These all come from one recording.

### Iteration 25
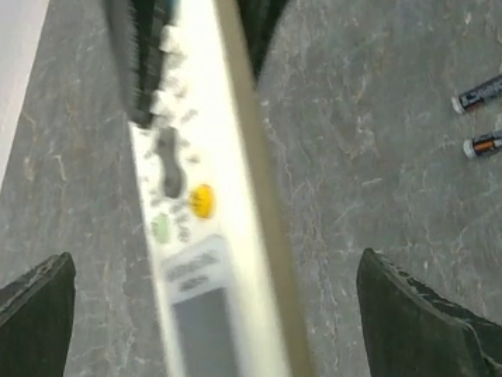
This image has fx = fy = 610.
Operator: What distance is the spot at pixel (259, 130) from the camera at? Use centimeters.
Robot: I'd estimate 13.5 cm.

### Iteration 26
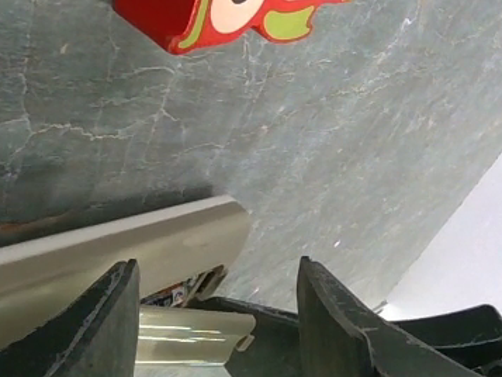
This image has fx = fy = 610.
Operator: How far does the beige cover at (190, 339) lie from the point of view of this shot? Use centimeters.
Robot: It's roughly 18.9 cm from the lens.
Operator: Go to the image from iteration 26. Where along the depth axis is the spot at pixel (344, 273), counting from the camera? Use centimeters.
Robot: Maybe 51.0 cm.
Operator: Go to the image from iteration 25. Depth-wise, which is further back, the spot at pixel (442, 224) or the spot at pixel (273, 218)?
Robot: I'd go with the spot at pixel (442, 224).
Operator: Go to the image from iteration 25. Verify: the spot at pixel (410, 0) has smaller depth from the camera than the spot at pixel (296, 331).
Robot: no
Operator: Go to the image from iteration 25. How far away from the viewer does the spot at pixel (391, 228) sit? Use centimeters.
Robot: About 34.6 cm from the camera.
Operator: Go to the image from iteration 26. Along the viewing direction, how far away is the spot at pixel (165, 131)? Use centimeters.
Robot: Roughly 17.2 cm.
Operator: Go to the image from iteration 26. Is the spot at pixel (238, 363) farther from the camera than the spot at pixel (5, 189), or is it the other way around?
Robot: My answer is the spot at pixel (238, 363).
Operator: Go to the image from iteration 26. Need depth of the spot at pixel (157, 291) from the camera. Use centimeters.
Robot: Depth: 18.9 cm.
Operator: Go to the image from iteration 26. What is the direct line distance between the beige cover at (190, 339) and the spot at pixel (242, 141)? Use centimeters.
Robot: They're about 7.0 cm apart.
